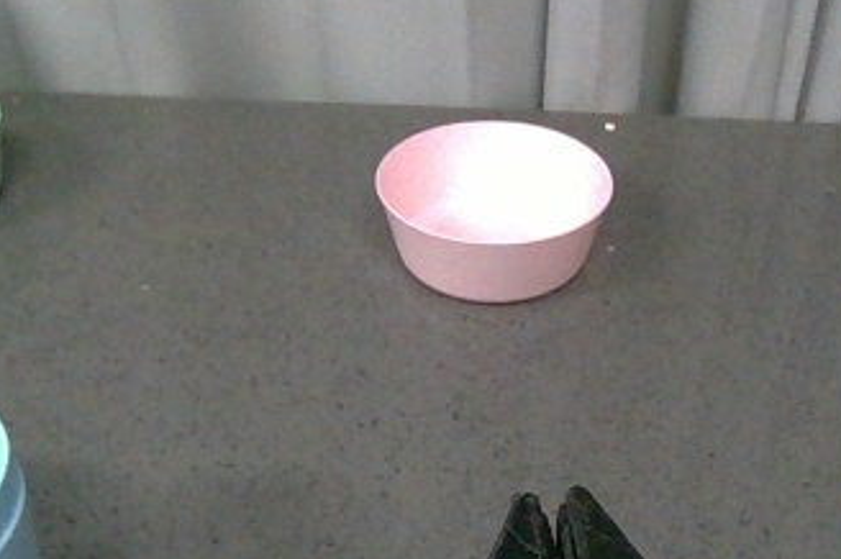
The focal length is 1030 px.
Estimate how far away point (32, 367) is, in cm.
47.8
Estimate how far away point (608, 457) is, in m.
0.431
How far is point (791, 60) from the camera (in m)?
0.659
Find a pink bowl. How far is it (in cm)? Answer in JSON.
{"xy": [493, 206], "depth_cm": 58.3}
